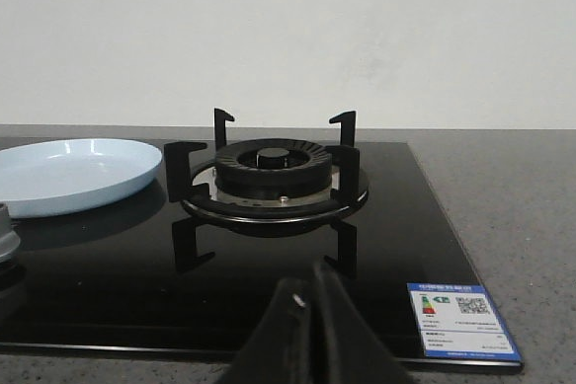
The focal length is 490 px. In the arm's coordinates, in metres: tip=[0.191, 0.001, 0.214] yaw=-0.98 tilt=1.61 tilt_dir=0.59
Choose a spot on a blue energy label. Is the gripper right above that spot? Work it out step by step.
Blue energy label: at (460, 322)
Going straight down, the gripper lands: below the picture
Error right in the picture: about 0.078 m
Error up in the picture: about 0.127 m
Picture right, in the arm's axes = (cos(yaw), sin(yaw)) = (cos(-0.98), sin(-0.98)) = (0.557, -0.830)
Picture up, in the arm's axes = (-sin(yaw), cos(yaw)) = (0.830, 0.557)
Move = error right * picture right + error up * picture up = 0.078 * (0.557, -0.830) + 0.127 * (0.830, 0.557) = (0.149, 0.006) m
Target = tip + move = (0.191, 0.001) + (0.149, 0.006) = (0.340, 0.007) m
Length of the move = sqrt(0.149^2 + 0.006^2) = 0.149 m
Lined up (within 0.02 m)? 0.149 >= 0.02, so no
